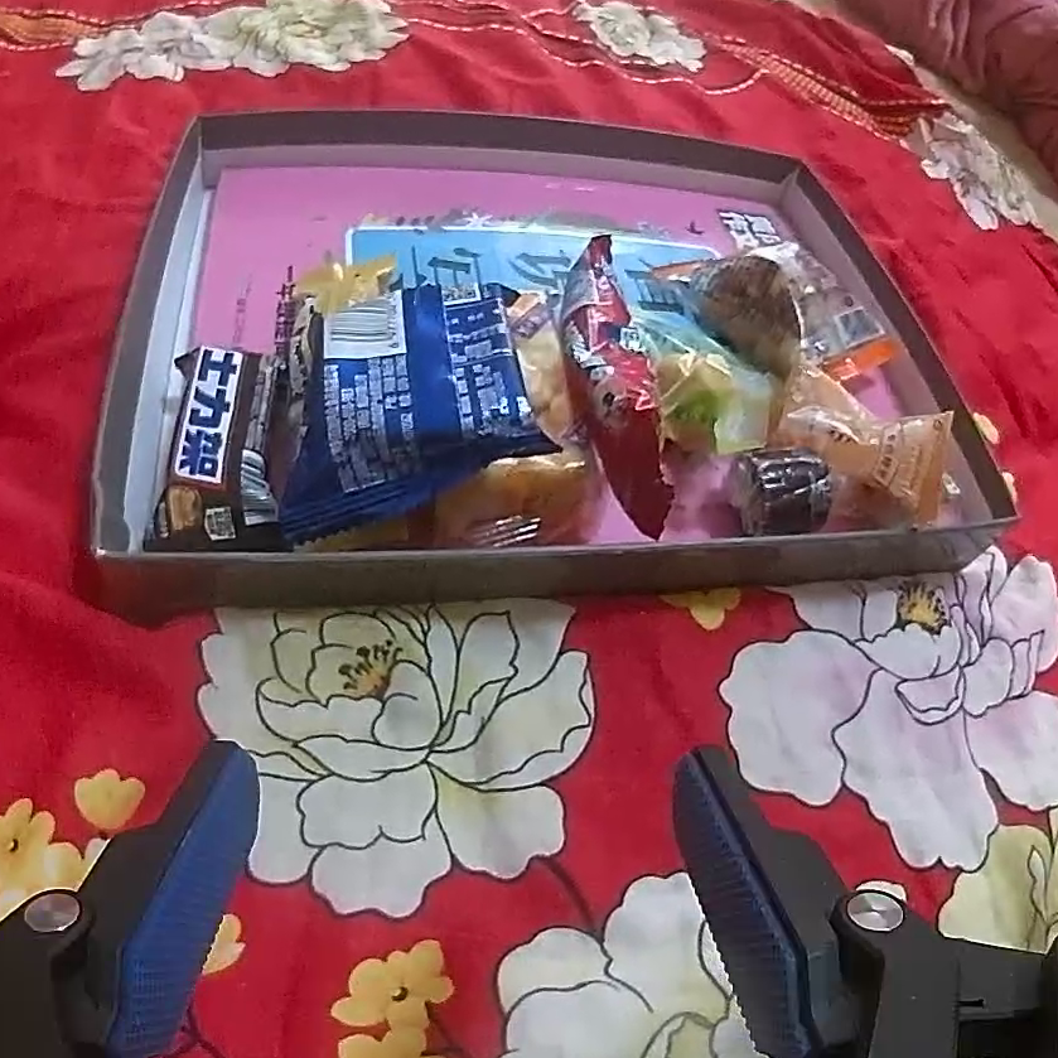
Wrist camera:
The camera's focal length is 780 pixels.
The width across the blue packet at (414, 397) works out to 5.9 cm.
